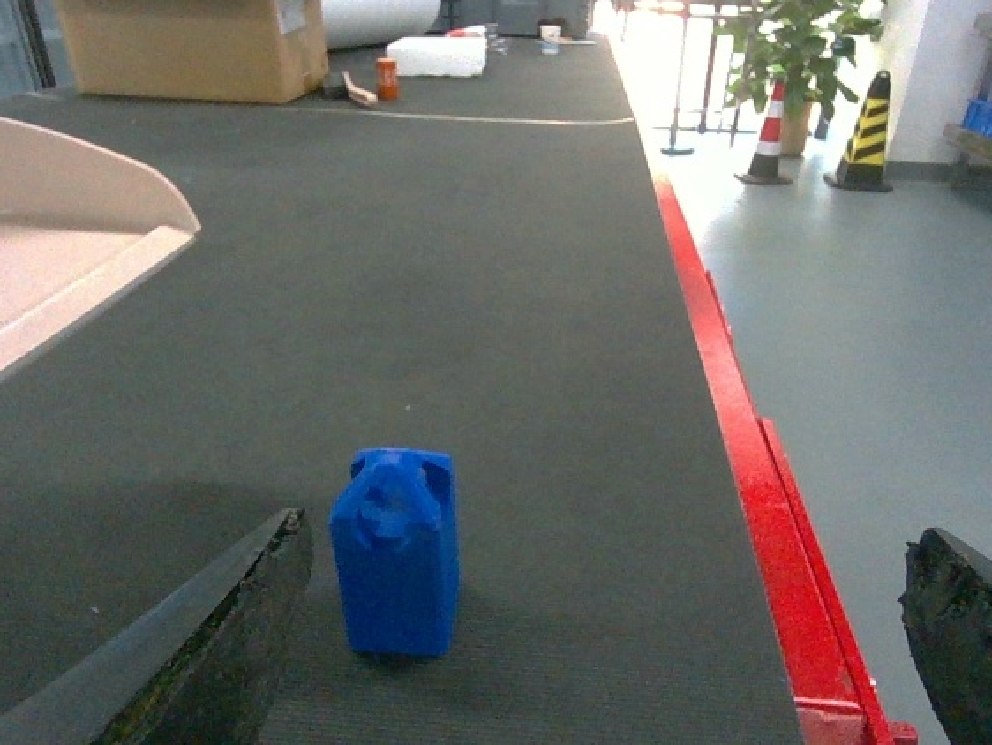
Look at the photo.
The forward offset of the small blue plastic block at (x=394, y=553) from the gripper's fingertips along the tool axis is 127 millimetres.
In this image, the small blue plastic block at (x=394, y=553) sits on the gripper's left.
